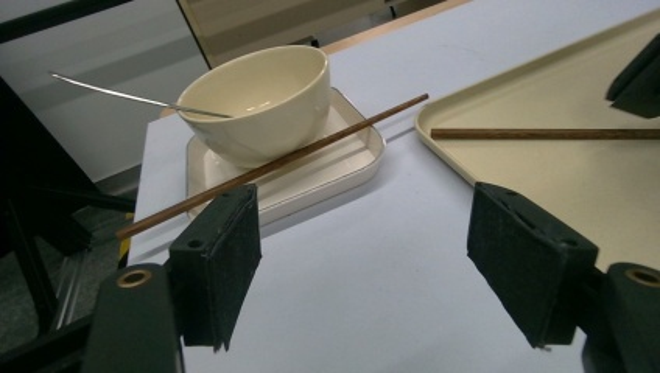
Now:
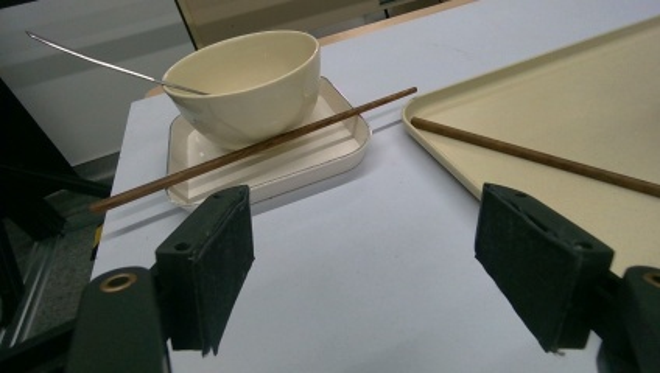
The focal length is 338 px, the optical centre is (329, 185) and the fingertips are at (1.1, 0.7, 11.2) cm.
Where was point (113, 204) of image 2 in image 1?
[137, 230]
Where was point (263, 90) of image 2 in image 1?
[275, 110]
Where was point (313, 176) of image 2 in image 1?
[330, 191]
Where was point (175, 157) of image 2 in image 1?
[193, 179]
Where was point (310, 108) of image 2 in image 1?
[323, 121]
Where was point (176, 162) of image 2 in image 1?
[195, 183]
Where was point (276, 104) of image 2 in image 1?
[289, 123]
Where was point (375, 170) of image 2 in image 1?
[391, 181]
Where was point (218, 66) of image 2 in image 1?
[230, 85]
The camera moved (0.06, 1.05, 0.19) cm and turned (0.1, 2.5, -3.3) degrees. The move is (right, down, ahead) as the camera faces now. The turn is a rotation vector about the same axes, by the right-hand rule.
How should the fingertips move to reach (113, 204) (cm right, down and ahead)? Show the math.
Same point in image 1: (137, 230)
Lens distortion: small
With the camera's turn undone = (137, 230) rotated by (-0.1, -2.5, 3.3) degrees = (115, 220)
Shift in y = 220 - 204 = 16 px
Pixels from centre = 220 - 185 = 35 px
Depth = (focal length * move down - pixels from centre * move ahead) / shift = (338 * 1.05 - 35 * 0.19) / 16 = (354.9 - 6.65) / 16 = 348.25 / 16 = 21.8 cm
Right of the camera ≈ -14.1 cm
Down from the camera ≈ 1.2 cm
From the fingertips = (right, down, depth) - fingertips = (-14.1, 1.2, 21.8) - (1.1, 0.7, 11.2) = (-15.2, 0.5, 10.6) cm
Between the fingers? no
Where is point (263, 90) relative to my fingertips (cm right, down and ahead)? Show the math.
Same point in image 1: (275, 110)
Lens distortion: small
With the camera's turn undone = (275, 110) rotated by (-0.1, -2.5, 3.3) degrees = (264, 107)
Shift in y = 107 - 90 = 17 px
Pixels from centre = 107 - 185 = -78 px
Depth = (focal length * move down - pixels from centre * move ahead) / shift = (338 * 1.05 - (-78) * 0.19) / 17 = (354.9 - (-14.82)) / 17 = 369.72 / 17 = 21.7 cm
Right of the camera = (x - centre x) * depth / focal length = (263 - 329) * 21.7 / 338 = -4.2 cm
Down from the camera = (y - centre y) * depth / focal length = (90 - 185) * 21.7 / 338 = -6.1 cm
From the fingertips = (right, down, depth) - fingertips = (-4.2, -6.1, 21.7) - (1.1, 0.7, 11.2) = (-5.3, -6.8, 10.5) cm
Between the fingers? no
